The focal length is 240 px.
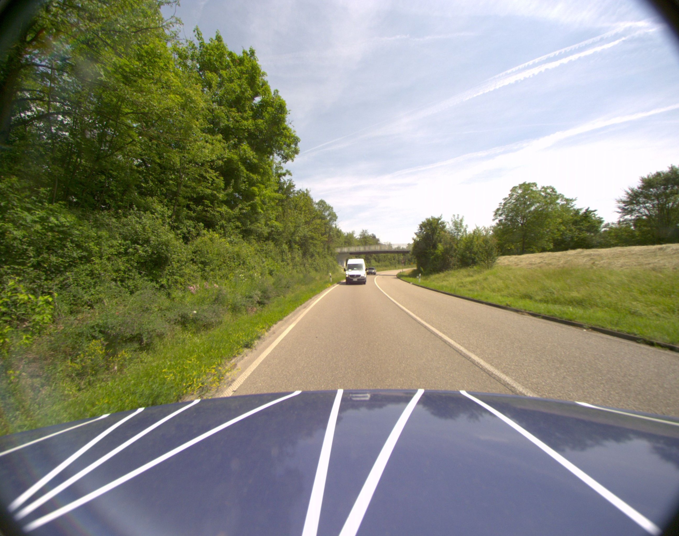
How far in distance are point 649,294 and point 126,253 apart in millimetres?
15297

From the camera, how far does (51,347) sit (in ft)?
12.5

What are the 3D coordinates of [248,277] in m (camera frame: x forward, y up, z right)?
(12.42, -0.33, -4.82)

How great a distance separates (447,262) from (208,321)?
2832 centimetres

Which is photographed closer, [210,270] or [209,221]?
[210,270]

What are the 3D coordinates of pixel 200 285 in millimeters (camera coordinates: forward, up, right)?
(8220, -496, -4853)

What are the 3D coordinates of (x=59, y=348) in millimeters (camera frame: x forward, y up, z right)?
(3467, -1135, -4086)

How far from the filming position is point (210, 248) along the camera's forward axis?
10.4 meters

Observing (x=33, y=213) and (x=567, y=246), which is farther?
(x=567, y=246)

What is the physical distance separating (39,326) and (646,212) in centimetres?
4863

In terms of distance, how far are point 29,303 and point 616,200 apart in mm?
49391

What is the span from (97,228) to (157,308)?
2596 millimetres

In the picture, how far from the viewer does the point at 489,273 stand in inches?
716

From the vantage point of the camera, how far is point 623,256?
42.7 feet

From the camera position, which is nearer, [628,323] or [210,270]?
[628,323]

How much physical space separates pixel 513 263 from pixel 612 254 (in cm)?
751

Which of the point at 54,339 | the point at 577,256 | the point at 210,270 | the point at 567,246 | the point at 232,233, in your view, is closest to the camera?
the point at 54,339

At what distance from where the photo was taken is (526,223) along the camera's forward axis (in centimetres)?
3328

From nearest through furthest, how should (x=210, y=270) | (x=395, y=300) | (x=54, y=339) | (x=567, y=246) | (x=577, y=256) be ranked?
(x=54, y=339) < (x=210, y=270) < (x=395, y=300) < (x=577, y=256) < (x=567, y=246)

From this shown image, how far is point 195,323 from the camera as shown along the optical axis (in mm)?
6186

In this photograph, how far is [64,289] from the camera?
4559 mm

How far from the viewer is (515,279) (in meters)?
14.4

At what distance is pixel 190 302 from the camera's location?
23.0 ft
